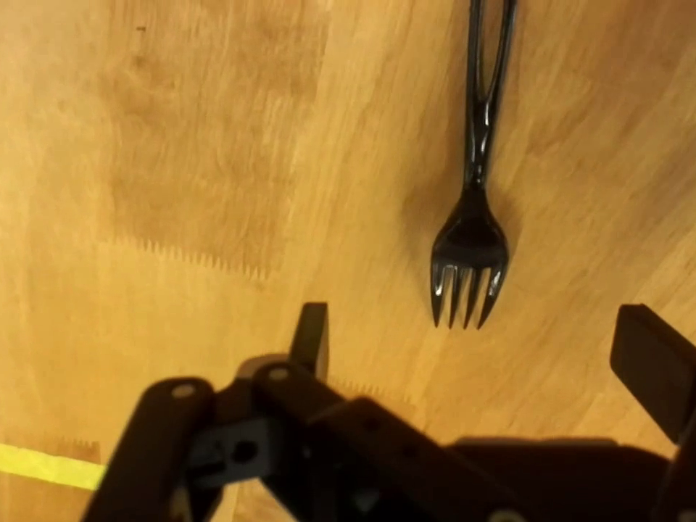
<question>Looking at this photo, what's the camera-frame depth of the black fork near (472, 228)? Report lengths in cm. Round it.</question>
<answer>Approx. 19 centimetres</answer>
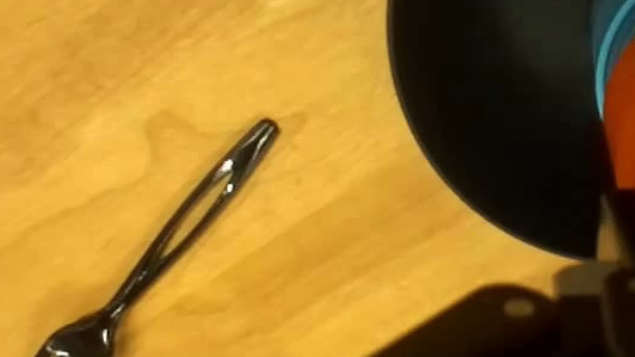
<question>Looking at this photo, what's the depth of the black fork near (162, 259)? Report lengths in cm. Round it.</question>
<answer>Approx. 39 centimetres</answer>
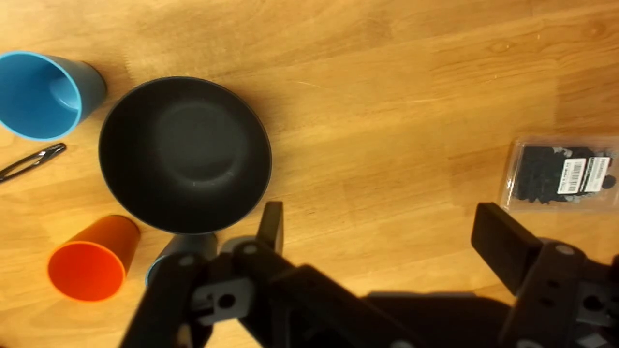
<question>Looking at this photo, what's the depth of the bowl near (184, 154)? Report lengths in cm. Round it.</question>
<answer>Approx. 42 centimetres</answer>
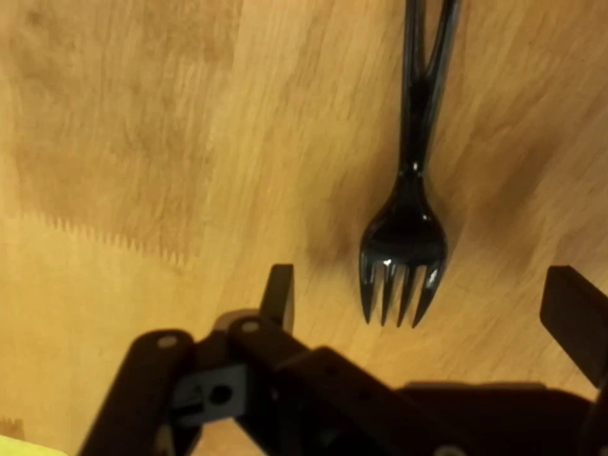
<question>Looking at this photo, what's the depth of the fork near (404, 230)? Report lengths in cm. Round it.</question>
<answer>Approx. 15 centimetres</answer>
